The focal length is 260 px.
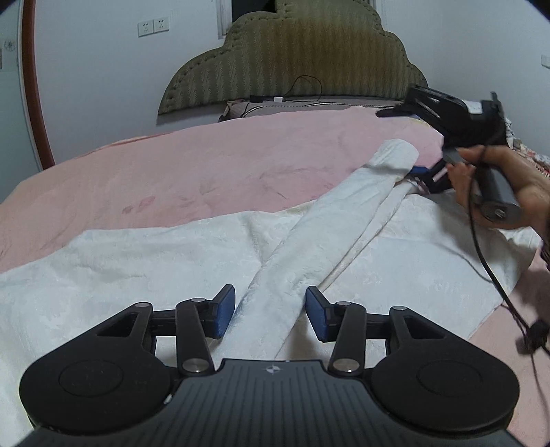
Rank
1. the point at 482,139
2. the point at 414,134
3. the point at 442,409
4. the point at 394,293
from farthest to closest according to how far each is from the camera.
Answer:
the point at 414,134, the point at 482,139, the point at 394,293, the point at 442,409

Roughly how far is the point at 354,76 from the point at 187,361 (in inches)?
83.47

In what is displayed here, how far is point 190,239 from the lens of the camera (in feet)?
0.776

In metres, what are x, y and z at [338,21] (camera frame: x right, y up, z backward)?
(0.501, 1.535, -1.377)

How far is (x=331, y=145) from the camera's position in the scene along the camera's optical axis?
495 millimetres

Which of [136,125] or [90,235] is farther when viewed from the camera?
[136,125]

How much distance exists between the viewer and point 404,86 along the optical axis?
1.850 meters

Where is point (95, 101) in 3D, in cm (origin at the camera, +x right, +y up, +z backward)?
(-107.3, 79.0, -115.9)

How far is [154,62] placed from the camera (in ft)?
3.881

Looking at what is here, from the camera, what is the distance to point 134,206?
32.0 cm

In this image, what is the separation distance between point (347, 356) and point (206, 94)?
1612 mm

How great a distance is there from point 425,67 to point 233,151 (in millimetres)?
2598

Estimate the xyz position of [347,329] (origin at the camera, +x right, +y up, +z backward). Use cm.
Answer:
(2.6, -3.4, -8.1)

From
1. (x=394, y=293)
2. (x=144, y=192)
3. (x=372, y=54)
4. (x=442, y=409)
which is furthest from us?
(x=372, y=54)

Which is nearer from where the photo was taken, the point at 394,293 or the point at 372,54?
the point at 394,293

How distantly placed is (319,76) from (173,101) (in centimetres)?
101.8

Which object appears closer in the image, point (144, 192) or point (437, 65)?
point (144, 192)

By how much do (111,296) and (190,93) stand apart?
1494mm

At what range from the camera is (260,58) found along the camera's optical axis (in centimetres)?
136.6

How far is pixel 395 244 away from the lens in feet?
0.739

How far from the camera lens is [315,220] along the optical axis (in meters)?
0.219

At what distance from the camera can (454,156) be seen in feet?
0.815

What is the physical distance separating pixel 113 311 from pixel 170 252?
0.079 meters
